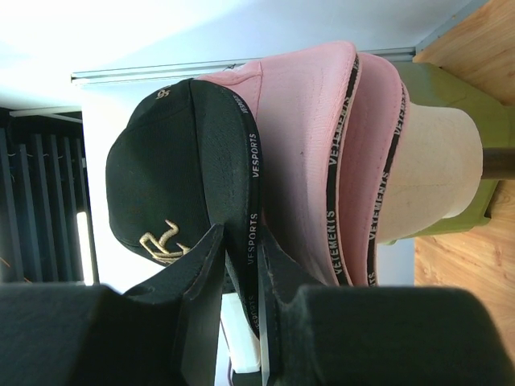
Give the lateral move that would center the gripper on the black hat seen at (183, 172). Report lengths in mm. 33 millimeters to the left, roughly.
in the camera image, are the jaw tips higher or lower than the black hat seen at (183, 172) In the camera image, the jaw tips appear lower than the black hat seen at (183, 172).
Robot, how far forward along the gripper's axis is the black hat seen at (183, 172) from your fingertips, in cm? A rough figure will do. 4 centimeters more.
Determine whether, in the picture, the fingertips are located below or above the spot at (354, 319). In the picture, the fingertips are above the spot at (354, 319).
